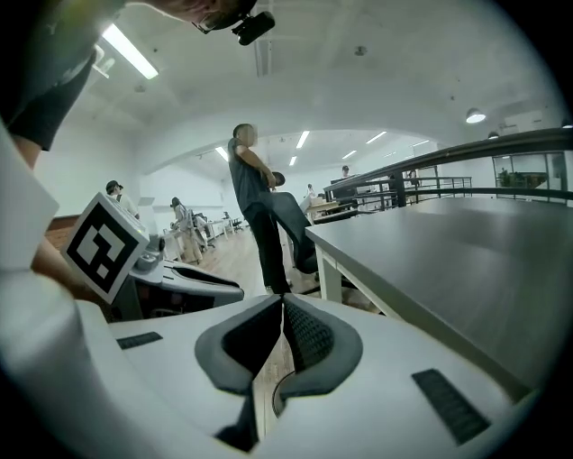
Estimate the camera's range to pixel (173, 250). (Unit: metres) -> 2.465 m.
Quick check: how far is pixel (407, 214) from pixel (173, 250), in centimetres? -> 358.4 cm.
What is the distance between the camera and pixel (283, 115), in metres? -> 2.116 m.
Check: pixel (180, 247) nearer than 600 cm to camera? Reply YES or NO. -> YES.
